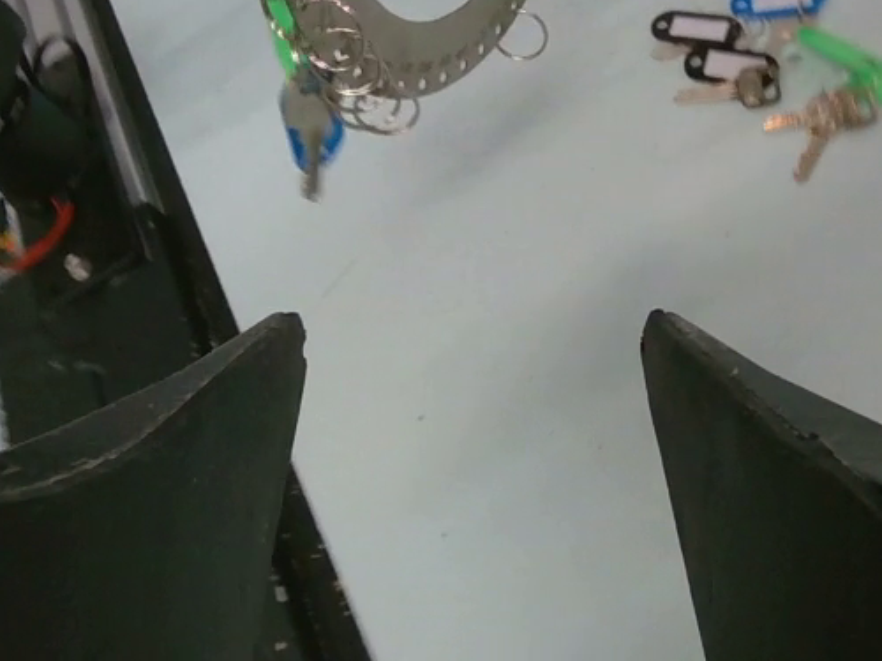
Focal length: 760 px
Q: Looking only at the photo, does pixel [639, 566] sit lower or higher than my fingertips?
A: lower
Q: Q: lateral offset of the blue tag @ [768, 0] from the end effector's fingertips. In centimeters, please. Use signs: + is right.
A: 16
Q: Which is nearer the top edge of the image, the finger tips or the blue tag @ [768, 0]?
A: the blue tag @ [768, 0]
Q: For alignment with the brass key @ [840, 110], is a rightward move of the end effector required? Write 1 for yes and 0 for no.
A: 1
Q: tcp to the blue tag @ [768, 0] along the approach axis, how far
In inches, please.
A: 11
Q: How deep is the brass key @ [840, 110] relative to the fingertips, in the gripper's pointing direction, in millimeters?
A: 203
